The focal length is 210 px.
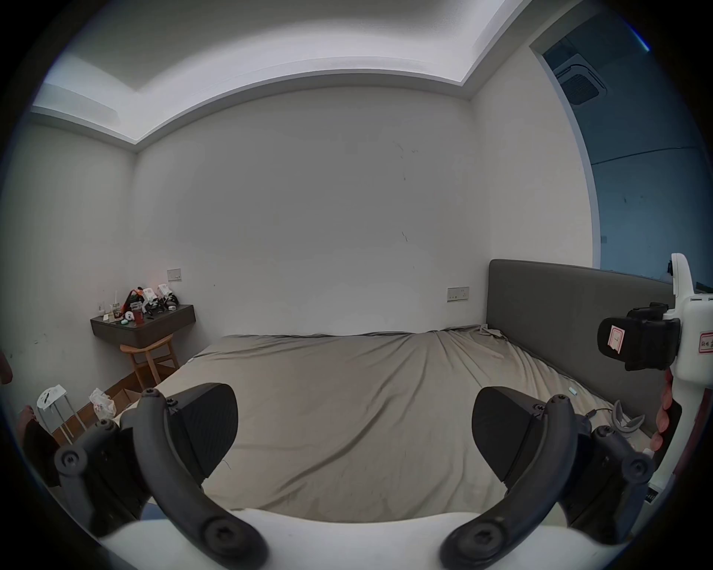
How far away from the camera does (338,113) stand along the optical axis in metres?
1.162

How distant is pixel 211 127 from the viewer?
1.117 meters

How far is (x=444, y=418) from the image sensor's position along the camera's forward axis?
1.927 feet

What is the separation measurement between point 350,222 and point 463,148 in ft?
3.409

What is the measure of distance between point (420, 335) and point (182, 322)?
170.3 cm

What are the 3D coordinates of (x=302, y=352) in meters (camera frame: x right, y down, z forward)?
(-0.313, 0.383, 1.148)

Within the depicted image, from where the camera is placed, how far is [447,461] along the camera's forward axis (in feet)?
1.352

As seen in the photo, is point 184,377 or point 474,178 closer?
point 184,377

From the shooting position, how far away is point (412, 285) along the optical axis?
136.1 cm

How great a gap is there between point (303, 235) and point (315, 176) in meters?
0.401

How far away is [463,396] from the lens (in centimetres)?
68.7

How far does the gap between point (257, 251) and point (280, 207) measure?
0.330 meters

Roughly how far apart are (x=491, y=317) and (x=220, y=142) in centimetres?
241.3

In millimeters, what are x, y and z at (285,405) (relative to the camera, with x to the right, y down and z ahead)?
(-270, 455, 691)

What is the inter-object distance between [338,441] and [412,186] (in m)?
1.409

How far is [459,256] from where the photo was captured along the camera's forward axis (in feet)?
4.396

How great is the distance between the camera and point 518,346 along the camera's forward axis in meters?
0.986

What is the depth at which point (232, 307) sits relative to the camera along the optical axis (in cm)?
134.2

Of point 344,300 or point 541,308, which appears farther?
point 344,300

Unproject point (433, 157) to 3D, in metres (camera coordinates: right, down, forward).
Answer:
(0.534, -0.895, 1.230)

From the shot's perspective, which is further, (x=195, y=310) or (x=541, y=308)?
(x=195, y=310)
